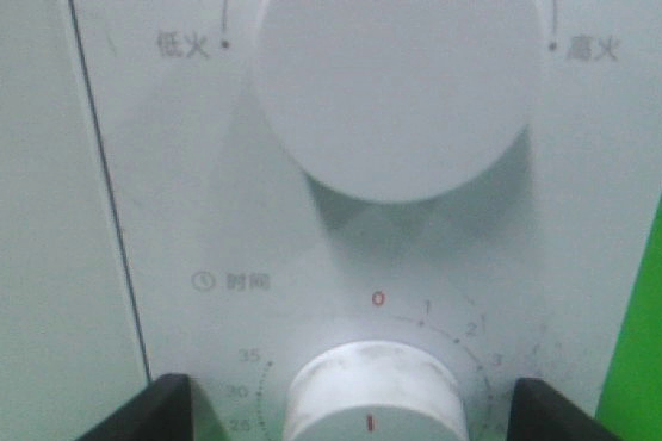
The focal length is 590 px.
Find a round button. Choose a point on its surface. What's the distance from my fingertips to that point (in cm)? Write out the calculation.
Where the fingertips would meet: at (354, 418), depth ≈ 12.0 cm
Round button: at (394, 98), depth ≈ 7.7 cm
Ahead = object depth - fingertip depth = 7.7 - 12.0 = -4.3 cm
Right of the fingertips ≈ 0.5 cm
Down from the fingertips ≈ -5.3 cm
Straight-line distance = √(ahead² + right² + down²) = √((-4.3)² + 0.5² + (-5.3)²) = 6.8 cm
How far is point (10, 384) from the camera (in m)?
0.122
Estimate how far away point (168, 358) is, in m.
0.119
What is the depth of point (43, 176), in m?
0.100
